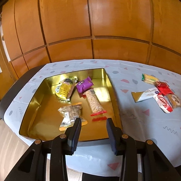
Between the spot at (75, 99) and the long seed bar @ (94, 102), which is further from where the shot was taken?
[A] the long seed bar @ (94, 102)
[B] the spot at (75, 99)
-> B
How far are the long seed bar @ (94, 102) and the gold tin @ (109, 83) from each other?
[A] 15.6 centimeters
[B] 8.3 centimeters
-> B
Taking 15 centimeters as the threshold, is the yellow pouch @ (63, 90) beyond it from the camera?
[A] Yes
[B] No
-> A
How much farther from the camera is the spot at (107, 28) than the purple packet @ (84, 86)?
[A] 20.3 centimeters
[B] 10.8 centimeters
[C] 5.8 centimeters
-> B
Figure out whether the spot at (105, 58) or the gold tin @ (109, 83) is nearer the camera.
[A] the spot at (105, 58)
[B] the gold tin @ (109, 83)
-> B
Which object has the greater depth, the spot at (65, 90) or the spot at (152, 116)?
[A] the spot at (152, 116)
[B] the spot at (65, 90)
-> B
Distance between the yellow pouch @ (63, 90) and the purple packet @ (84, 86) please
[A] 7.7 centimeters
[B] 13.9 centimeters
-> A
